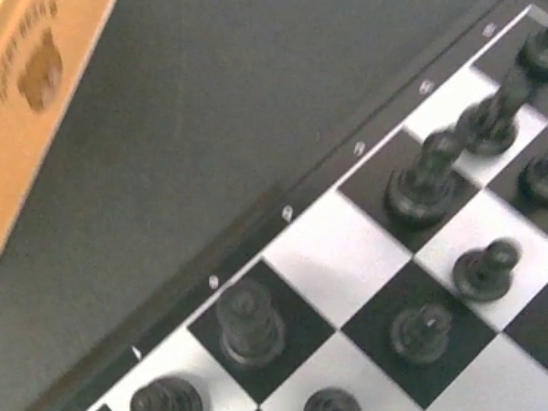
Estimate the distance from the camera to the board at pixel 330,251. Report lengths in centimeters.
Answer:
18
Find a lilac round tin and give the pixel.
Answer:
Not in view.
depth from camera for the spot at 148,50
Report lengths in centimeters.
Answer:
23
